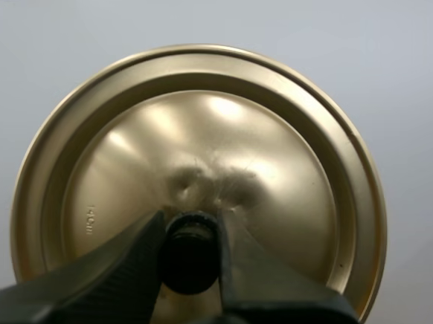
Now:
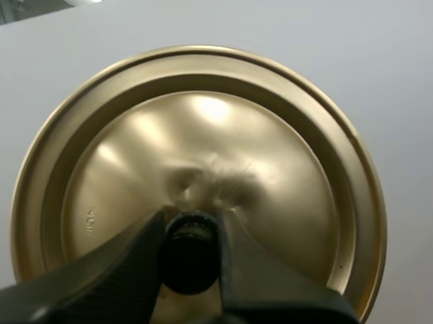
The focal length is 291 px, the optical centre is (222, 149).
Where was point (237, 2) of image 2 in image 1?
[247, 27]
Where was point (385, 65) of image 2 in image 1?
[382, 105]
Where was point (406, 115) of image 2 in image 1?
[398, 155]
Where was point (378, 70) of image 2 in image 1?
[375, 109]
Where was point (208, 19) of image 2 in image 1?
[218, 40]
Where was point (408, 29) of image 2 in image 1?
[406, 74]
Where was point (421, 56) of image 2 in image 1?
[416, 101]
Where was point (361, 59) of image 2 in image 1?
[360, 96]
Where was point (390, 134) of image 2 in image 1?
[381, 172]
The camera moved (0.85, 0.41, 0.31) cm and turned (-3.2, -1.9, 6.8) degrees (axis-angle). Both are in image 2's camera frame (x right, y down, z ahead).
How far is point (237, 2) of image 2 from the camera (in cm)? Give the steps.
Match in image 1: (247, 27)
Lens distortion: small
Corrected for the turn = (247, 27) rotated by (3.2, 1.9, -6.8) degrees = (241, 4)
Parallax in x = 241 − 237 = 4 px, too small to triangulate
Estimated depth ≈ 49.6 cm
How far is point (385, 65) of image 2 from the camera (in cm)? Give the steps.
Match in image 1: (382, 105)
Lens distortion: small
Corrected for the turn = (382, 105) rotated by (3.2, 1.9, -6.8) degrees = (389, 67)
Parallax in x = 389 − 385 = 4 px, too small to triangulate
Estimated depth ≈ 45.6 cm
